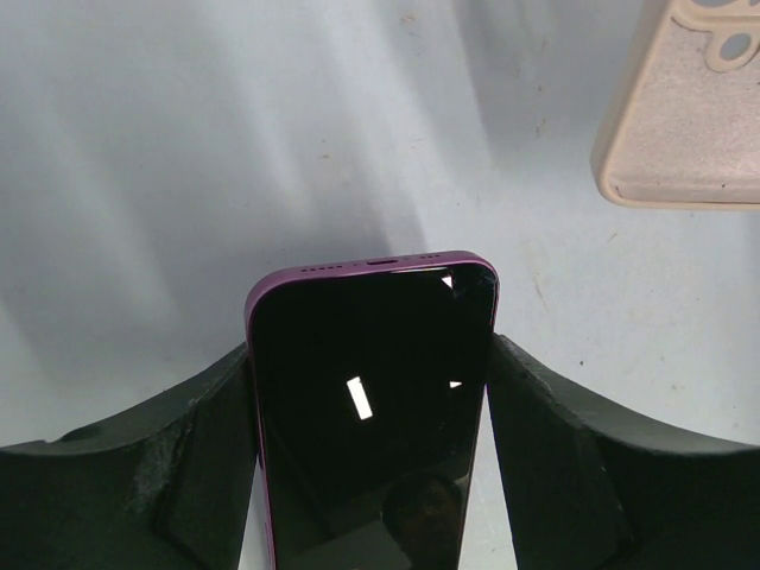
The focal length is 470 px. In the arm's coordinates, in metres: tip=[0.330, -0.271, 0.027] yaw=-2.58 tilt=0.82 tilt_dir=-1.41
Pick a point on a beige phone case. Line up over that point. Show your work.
Beige phone case: pixel (677, 145)
Going straight down, the gripper lands at: (378, 343)
Error right in the picture ≈ 0.040 m
Error up in the picture ≈ 0.054 m
Picture right, in the arm's axes = (cos(yaw), sin(yaw)) = (cos(-2.58), sin(-2.58)) = (-0.846, -0.533)
Picture up, in the arm's axes = (-sin(yaw), cos(yaw)) = (0.533, -0.846)
Move = error right * picture right + error up * picture up = 0.040 * (-0.846, -0.533) + 0.054 * (0.533, -0.846) = (-0.005, -0.067) m
Goal = tip + move = (0.330, -0.271) + (-0.005, -0.067) = (0.325, -0.338) m
Length of the move = sqrt((-0.005)^2 + (-0.067)^2) = 0.067 m
Lined up to begin with (within 0.02 m)? 0.067 >= 0.02, so no
